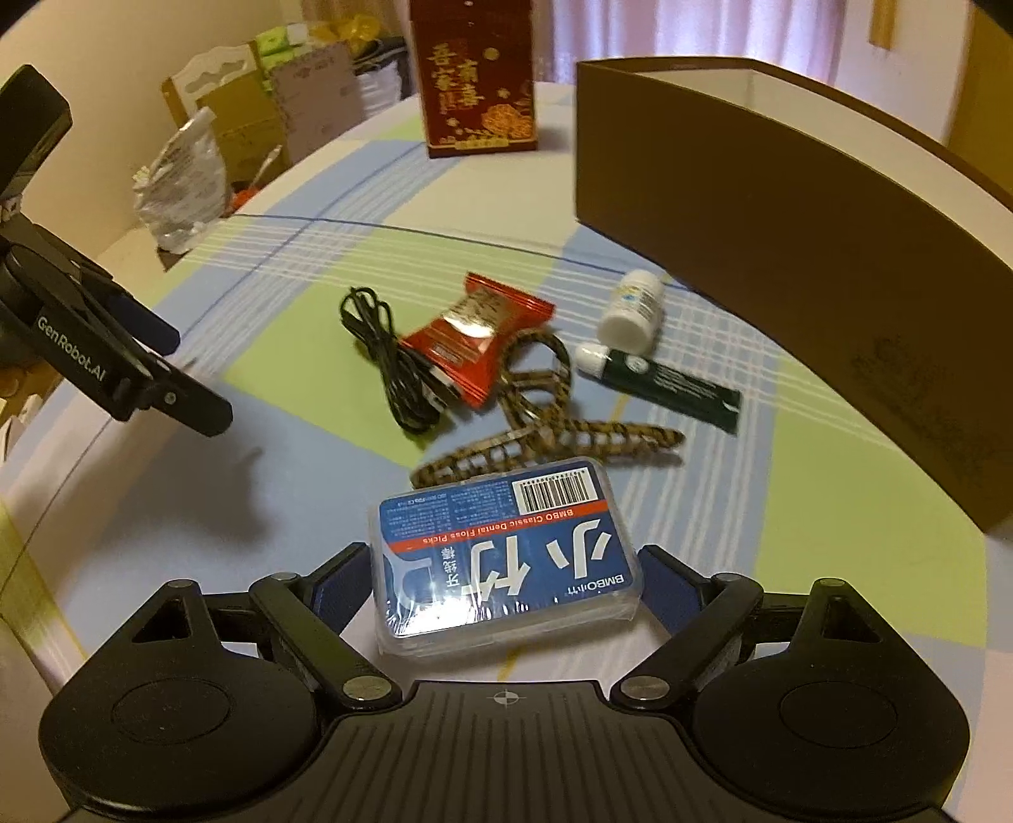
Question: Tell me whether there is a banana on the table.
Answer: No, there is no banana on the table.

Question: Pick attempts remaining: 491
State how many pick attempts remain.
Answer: There are 491 pick attempts remaining.

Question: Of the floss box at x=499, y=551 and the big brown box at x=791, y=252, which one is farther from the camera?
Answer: big brown box

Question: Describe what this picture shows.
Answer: A black gripper holds a blue box of dental floss picks over a table with a plaid cloth, where a coiled black cable, a red packet, a hair claw clip, a white bottle and a dark green tube lie near a large brown box.

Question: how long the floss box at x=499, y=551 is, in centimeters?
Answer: 7.2

